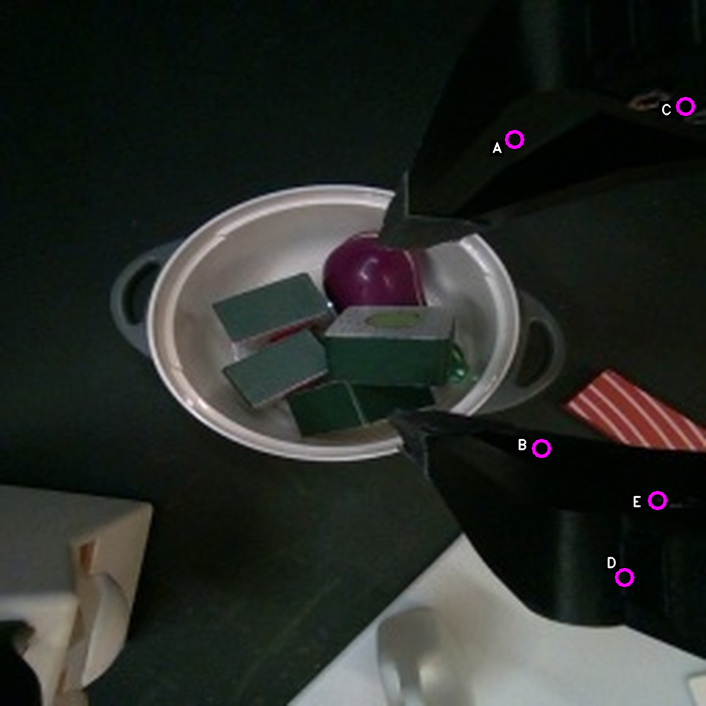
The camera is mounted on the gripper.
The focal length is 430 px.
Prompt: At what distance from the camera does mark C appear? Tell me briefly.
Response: 77 millimetres.

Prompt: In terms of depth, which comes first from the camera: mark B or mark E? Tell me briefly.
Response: Mark E is closest.

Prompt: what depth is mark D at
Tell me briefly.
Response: I'd say 70 millimetres.

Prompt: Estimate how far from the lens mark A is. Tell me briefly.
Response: About 84 millimetres.

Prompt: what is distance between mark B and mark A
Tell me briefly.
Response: 74 millimetres

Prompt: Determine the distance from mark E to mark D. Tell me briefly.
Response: Somewhere around 14 millimetres.

